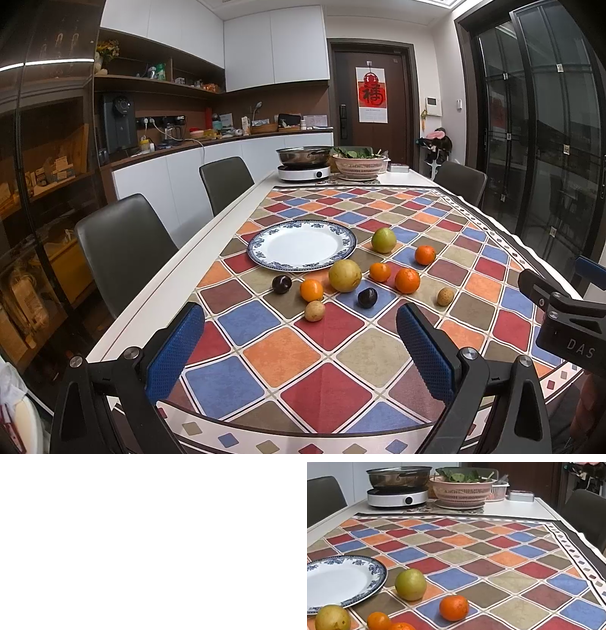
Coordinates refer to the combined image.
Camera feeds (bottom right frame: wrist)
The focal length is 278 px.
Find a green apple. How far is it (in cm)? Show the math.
Location: (410, 585)
Opposite edges: (403, 600), (417, 569)
Span in pixels = √((417 − 403)² + (600 − 569)²) = 34 px
Actual span ≈ 5.0 cm
Depth = focal length × actual span ÷ span in pixels = 278 × 5.0 ÷ 34 = 40.9 cm
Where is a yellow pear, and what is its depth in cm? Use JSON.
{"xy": [331, 624], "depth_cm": 29.8}
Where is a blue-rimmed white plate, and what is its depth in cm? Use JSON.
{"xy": [330, 582], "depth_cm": 45.5}
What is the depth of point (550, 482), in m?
2.506
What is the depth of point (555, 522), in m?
0.911
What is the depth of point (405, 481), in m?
0.939
